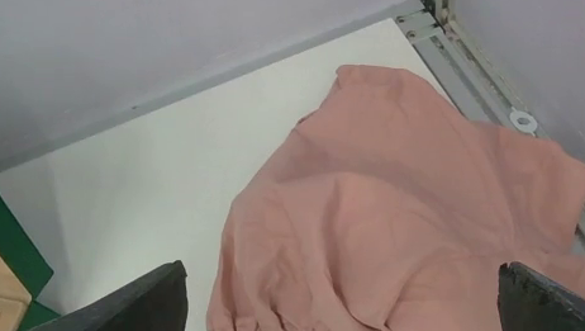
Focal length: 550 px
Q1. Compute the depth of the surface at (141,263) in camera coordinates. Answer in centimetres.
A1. Around 54.3 centimetres.

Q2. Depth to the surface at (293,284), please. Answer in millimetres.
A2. Around 430 millimetres.

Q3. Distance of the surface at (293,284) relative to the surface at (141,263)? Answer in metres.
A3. Around 0.185 metres.

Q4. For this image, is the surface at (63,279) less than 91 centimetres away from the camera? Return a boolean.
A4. True

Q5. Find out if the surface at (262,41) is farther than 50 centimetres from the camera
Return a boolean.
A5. True

